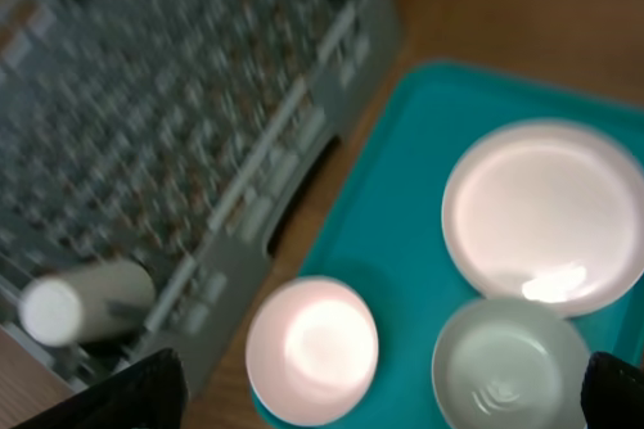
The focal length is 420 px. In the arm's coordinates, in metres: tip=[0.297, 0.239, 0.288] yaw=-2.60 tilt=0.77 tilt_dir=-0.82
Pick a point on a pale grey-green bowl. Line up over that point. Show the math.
Pale grey-green bowl: pixel (509, 362)
Spot straight below the gripper: (446, 363)
Error right in the picture: about 0.052 m
Error up in the picture: about 0.001 m
Picture right, in the arm's axes = (cos(yaw), sin(yaw)) = (cos(-2.60), sin(-2.60)) = (-0.857, -0.516)
Picture up, in the arm's axes = (-sin(yaw), cos(yaw)) = (0.516, -0.857)
Move = error right * picture right + error up * picture up = 0.052 * (-0.857, -0.516) + 0.001 * (0.516, -0.857) = (-0.044, -0.028) m
Goal = tip + move = (0.297, 0.239) + (-0.044, -0.028) = (0.253, 0.211) m
Length of the move = sqrt((-0.044)^2 + (-0.028)^2) = 0.052 m
Lined up before the move (within 0.02 m)? 0.052 >= 0.02, so no
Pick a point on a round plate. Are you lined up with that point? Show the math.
Round plate: pixel (553, 224)
Spot straight below the gripper: (446, 363)
Error right in the picture: about 0.103 m
Error up in the picture: about 0.125 m
Picture right, in the arm's axes = (cos(yaw), sin(yaw)) = (cos(-2.60), sin(-2.60)) = (-0.857, -0.516)
Picture up, in the arm's axes = (-sin(yaw), cos(yaw)) = (0.516, -0.857)
Move = error right * picture right + error up * picture up = 0.103 * (-0.857, -0.516) + 0.125 * (0.516, -0.857) = (-0.024, -0.160) m
Goal = tip + move = (0.297, 0.239) + (-0.024, -0.160) = (0.273, 0.079) m
Length of the move = sqrt((-0.024)^2 + (-0.160)^2) = 0.162 m
Lined up (within 0.02 m)? 0.162 >= 0.02, so no
